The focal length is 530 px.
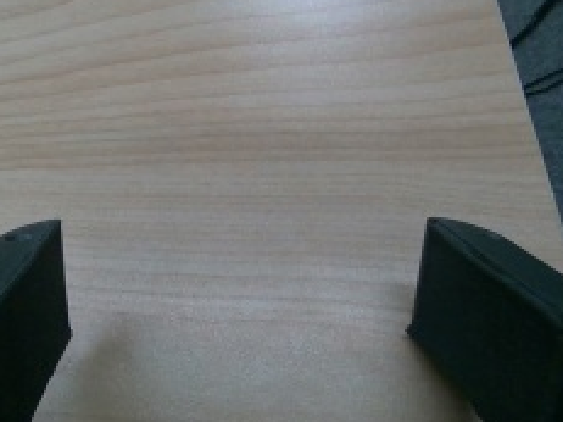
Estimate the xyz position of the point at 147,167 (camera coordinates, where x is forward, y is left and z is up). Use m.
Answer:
(0.130, 0.034, 0.011)

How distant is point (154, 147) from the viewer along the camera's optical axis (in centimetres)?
13.3

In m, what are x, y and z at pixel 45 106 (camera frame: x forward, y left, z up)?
(0.141, 0.066, 0.030)

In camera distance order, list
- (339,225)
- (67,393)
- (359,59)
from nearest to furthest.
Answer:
1. (67,393)
2. (339,225)
3. (359,59)

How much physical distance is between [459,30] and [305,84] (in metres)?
0.045

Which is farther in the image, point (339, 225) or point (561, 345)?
point (339, 225)

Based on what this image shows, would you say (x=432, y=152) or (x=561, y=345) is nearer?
(x=561, y=345)

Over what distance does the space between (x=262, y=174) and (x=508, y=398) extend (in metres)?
0.073

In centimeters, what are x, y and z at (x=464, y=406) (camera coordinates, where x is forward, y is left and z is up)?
(10.4, -3.3, -3.6)

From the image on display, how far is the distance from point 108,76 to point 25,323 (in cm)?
9.3

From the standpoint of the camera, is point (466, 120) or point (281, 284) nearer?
point (281, 284)

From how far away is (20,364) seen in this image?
0.069 metres

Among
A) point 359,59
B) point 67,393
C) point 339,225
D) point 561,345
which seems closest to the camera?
point 561,345

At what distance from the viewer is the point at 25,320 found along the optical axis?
0.234 ft

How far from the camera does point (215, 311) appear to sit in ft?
0.366

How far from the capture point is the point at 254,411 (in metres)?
0.102

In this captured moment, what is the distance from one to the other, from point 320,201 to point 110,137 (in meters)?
0.057

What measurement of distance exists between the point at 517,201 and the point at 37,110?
0.122 metres

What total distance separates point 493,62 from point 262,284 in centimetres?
8.6

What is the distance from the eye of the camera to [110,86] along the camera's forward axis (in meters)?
0.144

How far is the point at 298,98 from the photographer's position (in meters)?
0.142

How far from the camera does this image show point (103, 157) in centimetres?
13.2

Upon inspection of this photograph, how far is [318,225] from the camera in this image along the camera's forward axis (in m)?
0.122
